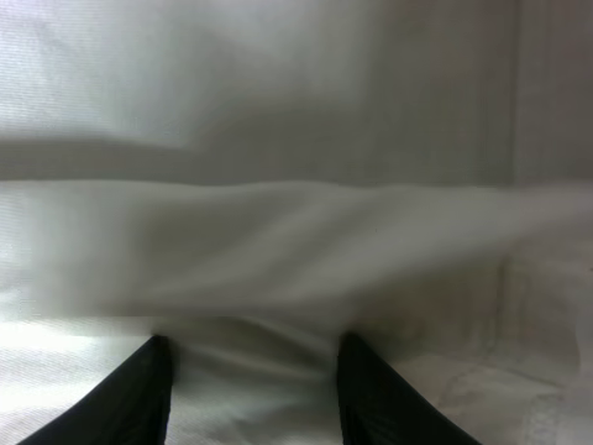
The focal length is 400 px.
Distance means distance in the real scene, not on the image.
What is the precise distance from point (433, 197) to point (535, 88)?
1.20 inches

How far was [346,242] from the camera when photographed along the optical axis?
9.3 centimetres

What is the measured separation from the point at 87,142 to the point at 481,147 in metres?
0.086

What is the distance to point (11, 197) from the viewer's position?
84mm

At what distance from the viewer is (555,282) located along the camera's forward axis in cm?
9.7

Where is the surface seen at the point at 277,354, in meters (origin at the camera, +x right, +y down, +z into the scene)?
(-0.005, 0.032, 0.097)

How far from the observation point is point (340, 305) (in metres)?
0.095

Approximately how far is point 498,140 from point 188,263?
7.4 centimetres

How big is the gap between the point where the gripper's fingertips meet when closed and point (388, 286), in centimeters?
3.7

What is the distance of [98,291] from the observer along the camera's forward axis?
0.089 meters

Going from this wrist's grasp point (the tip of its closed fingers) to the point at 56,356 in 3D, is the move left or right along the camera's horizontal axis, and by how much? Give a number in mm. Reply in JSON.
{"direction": "left", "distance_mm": 48}

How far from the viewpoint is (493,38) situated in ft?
0.284

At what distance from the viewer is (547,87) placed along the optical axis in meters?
0.090

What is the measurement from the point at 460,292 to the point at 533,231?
21 mm

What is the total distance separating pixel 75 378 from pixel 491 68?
4.64 inches

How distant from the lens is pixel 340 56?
8.5 centimetres

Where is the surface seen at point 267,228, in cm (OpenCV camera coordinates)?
(-0.7, 0.1, 9.2)

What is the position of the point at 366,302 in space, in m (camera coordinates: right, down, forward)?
(0.016, 0.018, 0.095)

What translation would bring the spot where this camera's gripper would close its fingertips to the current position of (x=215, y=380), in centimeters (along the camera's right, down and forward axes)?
(-1.0, 0.4, 0.3)

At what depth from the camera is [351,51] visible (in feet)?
0.277

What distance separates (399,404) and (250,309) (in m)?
0.041
